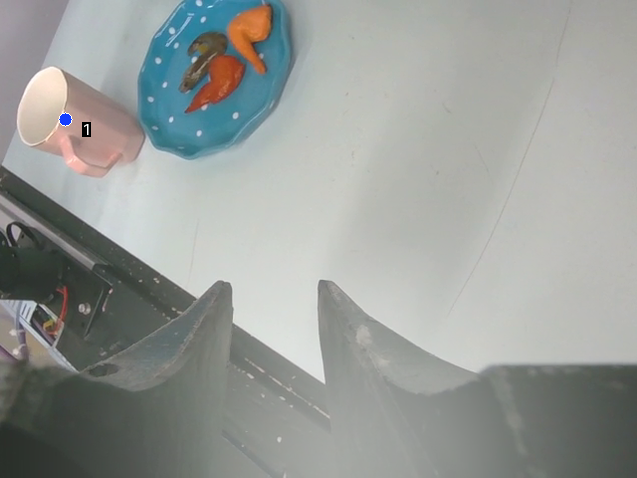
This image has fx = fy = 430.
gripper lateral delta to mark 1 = Left 203 mm
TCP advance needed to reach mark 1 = 267 mm
